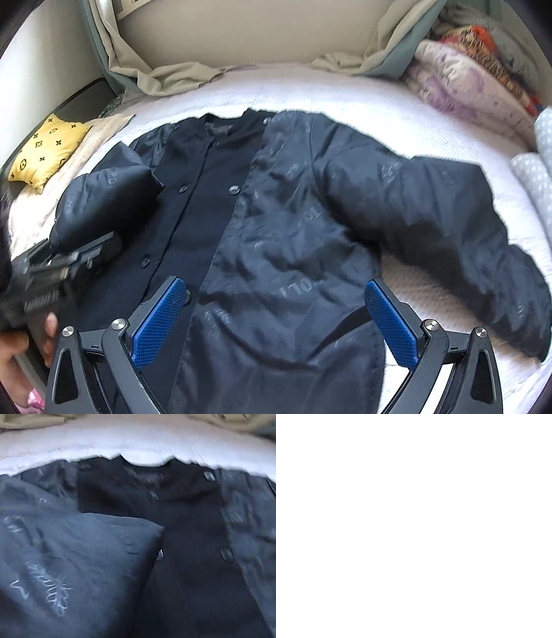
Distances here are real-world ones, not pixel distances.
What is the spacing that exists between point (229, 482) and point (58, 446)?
0.366m

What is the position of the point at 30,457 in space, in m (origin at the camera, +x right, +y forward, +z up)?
(-0.229, 0.473, 0.154)

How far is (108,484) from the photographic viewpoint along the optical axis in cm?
32.2

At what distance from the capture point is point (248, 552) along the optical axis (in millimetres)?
258

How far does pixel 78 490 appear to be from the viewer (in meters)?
0.320

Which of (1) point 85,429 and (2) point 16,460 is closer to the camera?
(2) point 16,460

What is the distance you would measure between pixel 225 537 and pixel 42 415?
652mm

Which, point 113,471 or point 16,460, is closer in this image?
point 113,471

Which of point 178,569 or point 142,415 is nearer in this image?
point 178,569

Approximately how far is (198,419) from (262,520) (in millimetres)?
611

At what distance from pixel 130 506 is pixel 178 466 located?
14.6 centimetres

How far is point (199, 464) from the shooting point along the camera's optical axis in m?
0.401

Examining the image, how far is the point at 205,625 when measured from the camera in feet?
0.598

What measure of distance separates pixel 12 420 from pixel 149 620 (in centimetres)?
73.1

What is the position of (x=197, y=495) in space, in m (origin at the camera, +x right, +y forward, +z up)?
(0.082, 0.339, 0.045)

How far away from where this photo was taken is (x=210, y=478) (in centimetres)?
36.8

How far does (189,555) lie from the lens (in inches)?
9.94

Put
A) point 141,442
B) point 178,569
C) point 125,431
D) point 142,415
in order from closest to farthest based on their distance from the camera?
point 178,569
point 141,442
point 125,431
point 142,415

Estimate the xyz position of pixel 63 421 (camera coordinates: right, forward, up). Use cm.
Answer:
(-21.5, 62.9, 30.1)

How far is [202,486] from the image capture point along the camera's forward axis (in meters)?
0.354

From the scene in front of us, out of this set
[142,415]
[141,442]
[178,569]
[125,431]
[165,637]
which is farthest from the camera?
[142,415]

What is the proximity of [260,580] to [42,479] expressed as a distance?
1.005 feet

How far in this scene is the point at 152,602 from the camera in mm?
199
